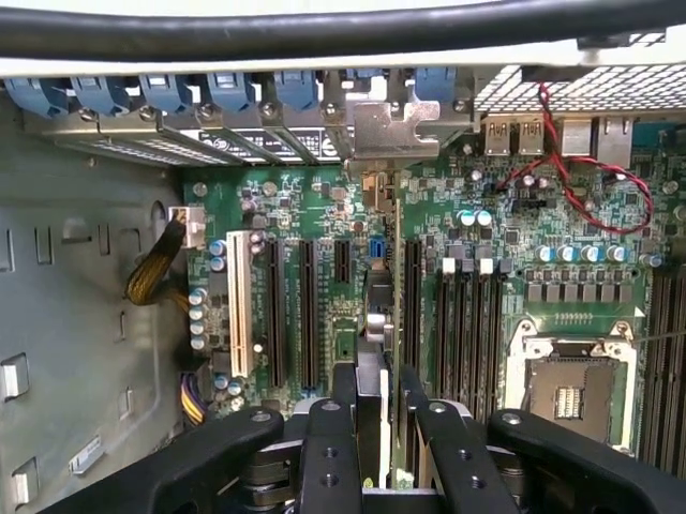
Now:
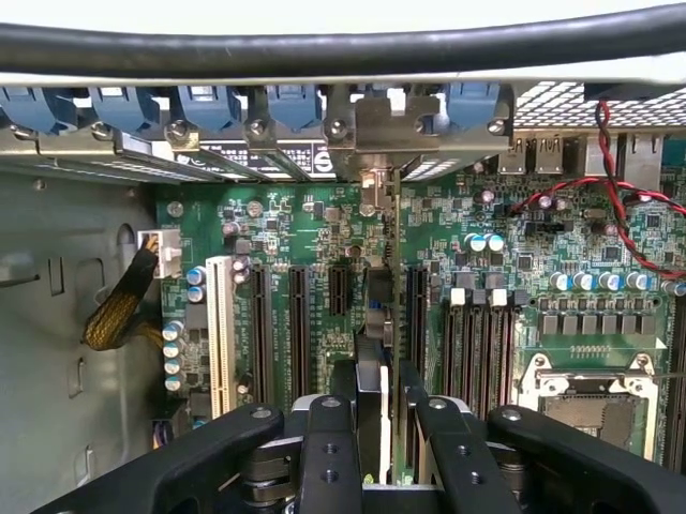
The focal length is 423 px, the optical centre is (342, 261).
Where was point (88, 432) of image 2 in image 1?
[127, 375]
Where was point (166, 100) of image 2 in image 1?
[197, 87]
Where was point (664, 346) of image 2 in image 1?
[642, 314]
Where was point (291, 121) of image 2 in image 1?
[294, 102]
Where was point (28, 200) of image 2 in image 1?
[83, 174]
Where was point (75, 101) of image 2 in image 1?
[127, 89]
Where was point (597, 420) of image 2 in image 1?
[580, 381]
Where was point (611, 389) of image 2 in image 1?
[592, 353]
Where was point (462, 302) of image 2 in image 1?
[453, 270]
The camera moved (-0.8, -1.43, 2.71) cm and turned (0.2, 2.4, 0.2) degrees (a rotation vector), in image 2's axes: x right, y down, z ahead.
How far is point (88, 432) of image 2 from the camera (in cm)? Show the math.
Same point in image 1: (127, 375)
Lens distortion: small
Without the rotation = (127, 375) rotated by (-0.2, -2.4, -0.2) degrees = (104, 380)
Shift in y = 380 - 432 = -52 px
Pixels from centre = 380 - 261 = 119 px
Depth = (focal length × move down - pixels from centre × move ahead) / shift = (423 × (-1.43) - 119 × 2.71) / (-52) = (-604.89 - 322.49) / (-52) = -927.38 / (-52) = 17.8 cm
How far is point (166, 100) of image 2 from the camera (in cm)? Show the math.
Same point in image 1: (197, 87)
Lens distortion: small
Without the rotation = (197, 87) rotated by (-0.2, -2.4, -0.2) degrees = (177, 87)
Shift in y = 87 - 100 = -13 px
Pixels from centre = 87 - 261 = -174 px
Depth = (focal length × move down - pixels from centre × move ahead) / shift = (423 × (-1.43) - (-174) × 2.71) / (-13) = (-604.89 - (-471.54)) / (-13) = -133.35 / (-13) = 10.3 cm
